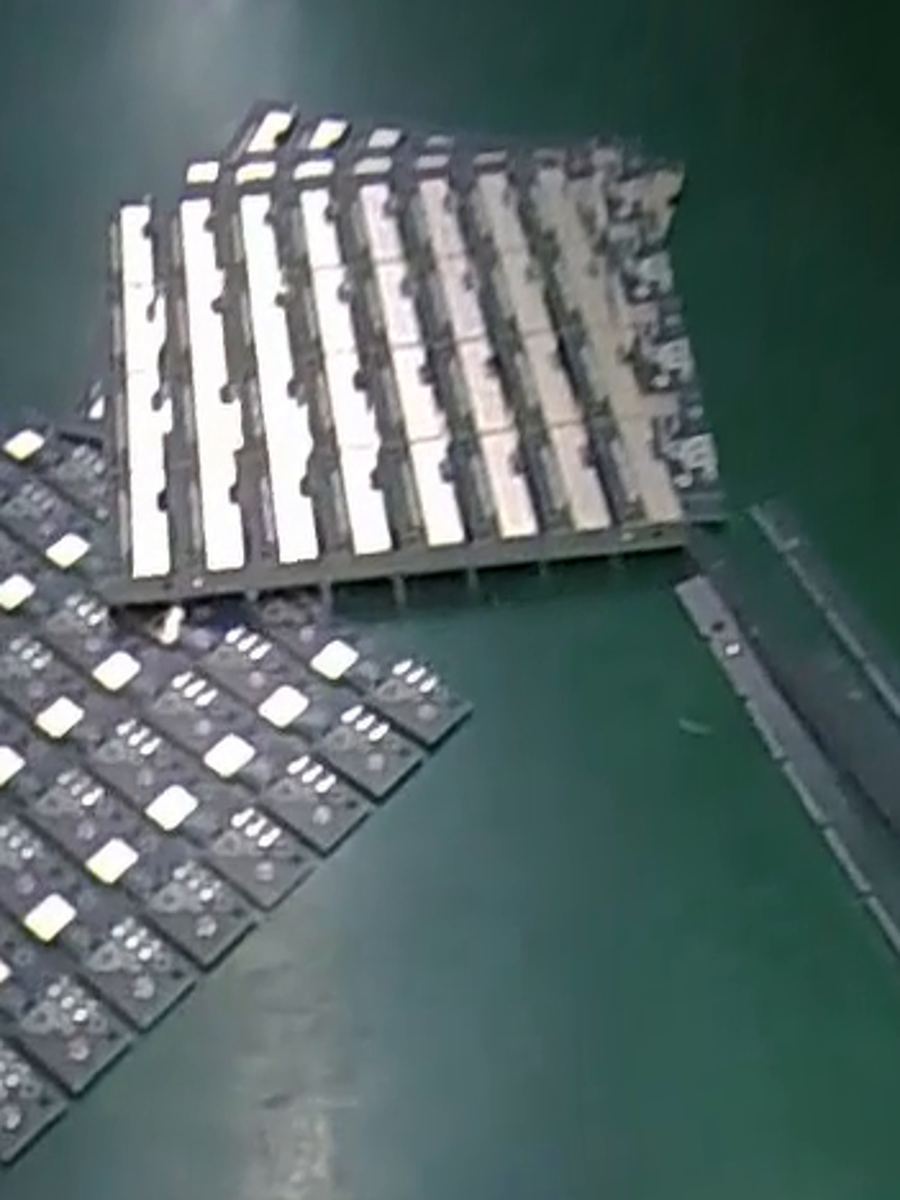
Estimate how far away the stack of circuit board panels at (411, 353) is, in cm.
30.4
